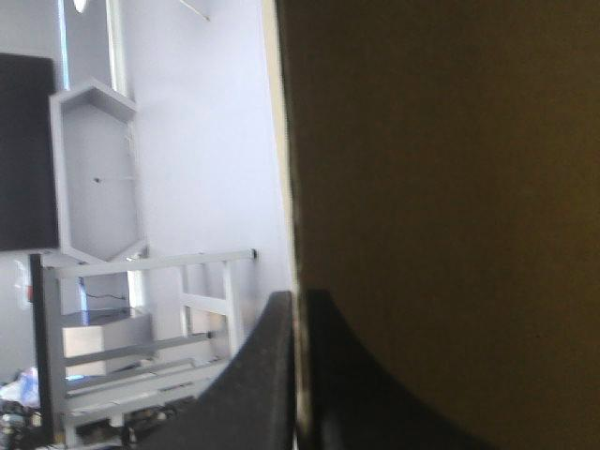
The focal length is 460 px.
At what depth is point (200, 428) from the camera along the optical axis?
63 millimetres

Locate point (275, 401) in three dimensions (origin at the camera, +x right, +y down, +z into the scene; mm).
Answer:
(-3, 30, 71)

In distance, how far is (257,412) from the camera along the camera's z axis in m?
0.067

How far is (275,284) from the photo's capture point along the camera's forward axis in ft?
8.280

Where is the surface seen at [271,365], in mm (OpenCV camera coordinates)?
(-4, 29, 82)

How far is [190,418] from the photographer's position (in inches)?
2.62

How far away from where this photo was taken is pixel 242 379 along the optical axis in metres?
0.078

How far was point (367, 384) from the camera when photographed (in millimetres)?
75

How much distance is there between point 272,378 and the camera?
0.078m

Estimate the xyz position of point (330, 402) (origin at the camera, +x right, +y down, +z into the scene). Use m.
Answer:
(0.005, 0.030, 0.070)

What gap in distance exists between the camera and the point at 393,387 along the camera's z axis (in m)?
0.074

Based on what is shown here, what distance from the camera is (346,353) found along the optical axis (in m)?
0.085

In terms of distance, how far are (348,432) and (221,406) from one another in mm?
20
